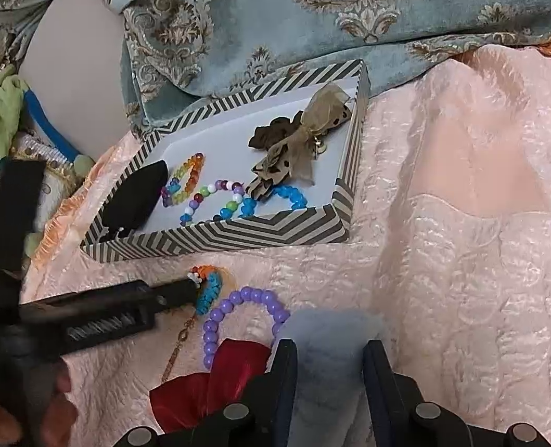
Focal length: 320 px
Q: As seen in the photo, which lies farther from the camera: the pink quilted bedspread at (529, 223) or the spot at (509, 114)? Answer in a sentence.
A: As for the pink quilted bedspread at (529, 223) and the spot at (509, 114), the farther away is the spot at (509, 114).
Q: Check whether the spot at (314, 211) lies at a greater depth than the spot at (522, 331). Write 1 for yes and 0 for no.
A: 1
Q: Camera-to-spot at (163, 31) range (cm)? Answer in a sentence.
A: Along the camera's viewing axis, the spot at (163, 31) is 46.1 centimeters out.
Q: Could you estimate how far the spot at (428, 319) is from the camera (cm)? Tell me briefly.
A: The depth of the spot at (428, 319) is 13.8 centimeters.
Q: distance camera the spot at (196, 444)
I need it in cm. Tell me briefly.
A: The spot at (196, 444) is at a depth of 6.1 centimeters.
